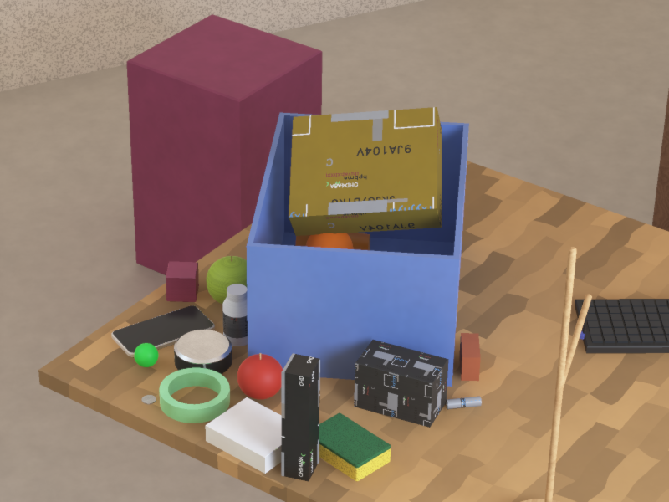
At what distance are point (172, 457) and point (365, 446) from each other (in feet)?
4.845

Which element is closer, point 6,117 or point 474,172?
point 474,172

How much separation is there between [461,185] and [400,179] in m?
0.097

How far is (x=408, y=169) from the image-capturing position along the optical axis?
2.823m

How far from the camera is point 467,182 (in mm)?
3290

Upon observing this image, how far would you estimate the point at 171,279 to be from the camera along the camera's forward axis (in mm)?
2944

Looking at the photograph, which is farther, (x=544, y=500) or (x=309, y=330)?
(x=309, y=330)

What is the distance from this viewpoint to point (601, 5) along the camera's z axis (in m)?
5.970

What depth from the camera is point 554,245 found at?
3.122 metres

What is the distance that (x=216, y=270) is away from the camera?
2.925m

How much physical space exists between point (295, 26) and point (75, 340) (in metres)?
1.727

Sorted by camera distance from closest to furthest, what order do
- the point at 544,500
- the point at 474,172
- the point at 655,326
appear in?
1. the point at 544,500
2. the point at 655,326
3. the point at 474,172

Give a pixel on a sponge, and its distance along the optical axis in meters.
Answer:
[351,448], 2.616 meters

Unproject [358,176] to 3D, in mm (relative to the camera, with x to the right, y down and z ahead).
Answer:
(35, -110, 2831)

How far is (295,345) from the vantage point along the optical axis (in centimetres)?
277.7

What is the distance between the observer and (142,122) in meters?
4.432

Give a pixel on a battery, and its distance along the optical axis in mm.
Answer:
(463,402), 2738 mm

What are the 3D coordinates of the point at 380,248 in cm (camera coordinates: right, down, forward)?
(7.5, -0.3, 310.0)

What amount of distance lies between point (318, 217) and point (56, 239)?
6.746 feet
